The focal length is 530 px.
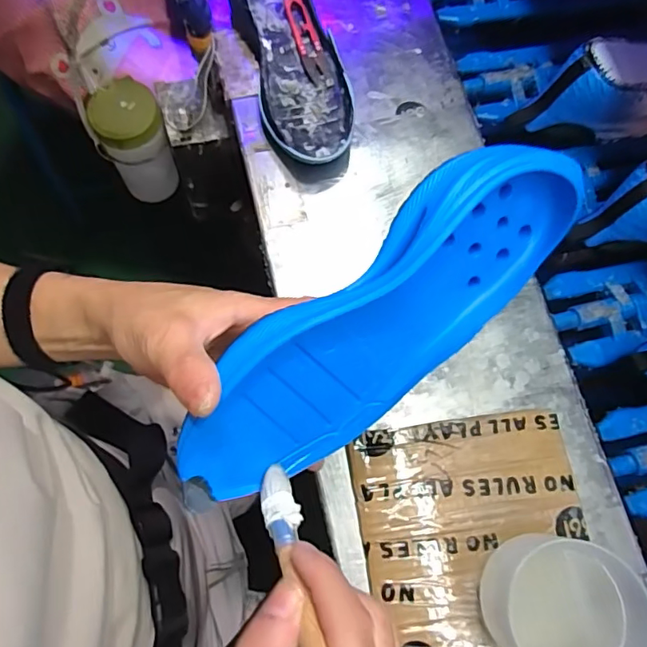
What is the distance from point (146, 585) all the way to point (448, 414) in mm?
262

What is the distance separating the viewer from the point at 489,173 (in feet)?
0.884

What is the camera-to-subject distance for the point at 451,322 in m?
0.309

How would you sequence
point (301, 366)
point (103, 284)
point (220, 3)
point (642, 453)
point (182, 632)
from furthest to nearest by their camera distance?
point (220, 3)
point (642, 453)
point (182, 632)
point (103, 284)
point (301, 366)

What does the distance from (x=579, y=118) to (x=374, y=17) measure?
9.70 inches

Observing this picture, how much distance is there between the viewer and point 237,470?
299 millimetres

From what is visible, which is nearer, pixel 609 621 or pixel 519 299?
pixel 609 621

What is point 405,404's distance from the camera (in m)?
0.448

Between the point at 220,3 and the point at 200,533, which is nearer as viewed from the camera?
the point at 200,533

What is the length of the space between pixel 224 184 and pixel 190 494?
47.1 centimetres

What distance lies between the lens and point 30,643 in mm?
232

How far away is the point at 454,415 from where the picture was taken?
444mm

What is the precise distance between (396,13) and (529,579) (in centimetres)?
57.0

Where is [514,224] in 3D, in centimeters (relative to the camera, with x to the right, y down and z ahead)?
(10.9, -5.7, 30.0)

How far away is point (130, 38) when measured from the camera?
74.2 cm

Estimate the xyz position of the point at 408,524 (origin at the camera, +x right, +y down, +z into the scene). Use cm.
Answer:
(6.6, 15.5, 40.8)

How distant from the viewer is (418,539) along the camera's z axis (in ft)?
1.330

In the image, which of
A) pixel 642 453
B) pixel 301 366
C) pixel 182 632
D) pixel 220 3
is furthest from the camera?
pixel 220 3

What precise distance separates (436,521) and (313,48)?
0.464 meters

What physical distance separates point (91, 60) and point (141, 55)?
6.9 cm

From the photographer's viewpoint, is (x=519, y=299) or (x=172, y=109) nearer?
(x=519, y=299)

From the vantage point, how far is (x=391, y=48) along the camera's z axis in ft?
1.862

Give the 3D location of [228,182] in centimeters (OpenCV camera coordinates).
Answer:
(-12.0, -17.7, 66.1)
